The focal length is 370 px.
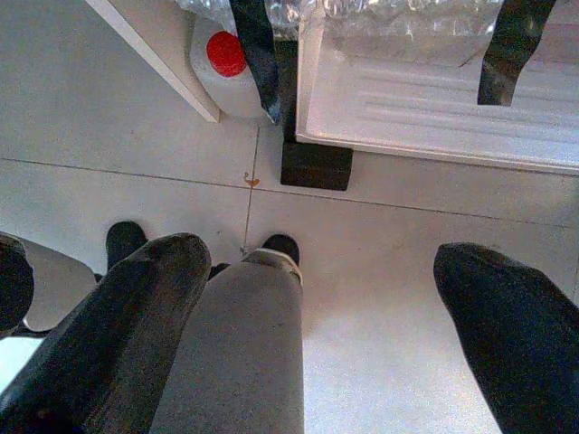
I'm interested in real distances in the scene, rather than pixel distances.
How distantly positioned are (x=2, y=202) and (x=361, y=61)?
61.7 centimetres

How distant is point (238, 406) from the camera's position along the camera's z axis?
10.4cm

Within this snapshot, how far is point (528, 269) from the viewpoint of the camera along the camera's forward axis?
0.248ft

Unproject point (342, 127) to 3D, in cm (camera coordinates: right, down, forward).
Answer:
(7.5, -12.1, 52.0)

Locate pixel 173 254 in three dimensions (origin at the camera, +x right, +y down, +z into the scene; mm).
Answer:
(-26, 9, 83)

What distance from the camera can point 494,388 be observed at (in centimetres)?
7.6

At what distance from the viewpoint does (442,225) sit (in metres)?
0.613

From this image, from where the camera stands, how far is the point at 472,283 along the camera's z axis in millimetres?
84

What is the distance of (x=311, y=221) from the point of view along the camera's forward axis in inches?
24.18

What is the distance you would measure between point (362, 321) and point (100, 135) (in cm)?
53.7

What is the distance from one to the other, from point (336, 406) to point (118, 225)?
48.1cm

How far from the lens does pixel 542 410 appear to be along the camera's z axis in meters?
0.064

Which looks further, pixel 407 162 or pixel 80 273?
pixel 407 162

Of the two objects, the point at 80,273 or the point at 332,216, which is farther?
the point at 332,216

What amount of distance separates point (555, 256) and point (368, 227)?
32.4 cm

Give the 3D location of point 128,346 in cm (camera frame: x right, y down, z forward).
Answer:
(-2.7, 2.2, 6.1)

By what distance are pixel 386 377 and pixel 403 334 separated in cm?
7.8

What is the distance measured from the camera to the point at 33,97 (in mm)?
602

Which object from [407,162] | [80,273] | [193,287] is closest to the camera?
[193,287]

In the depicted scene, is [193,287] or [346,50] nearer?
[193,287]

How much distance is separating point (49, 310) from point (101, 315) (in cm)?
34.4

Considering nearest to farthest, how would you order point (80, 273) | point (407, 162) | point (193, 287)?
point (193, 287) → point (80, 273) → point (407, 162)

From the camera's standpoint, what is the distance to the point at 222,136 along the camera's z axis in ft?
1.993
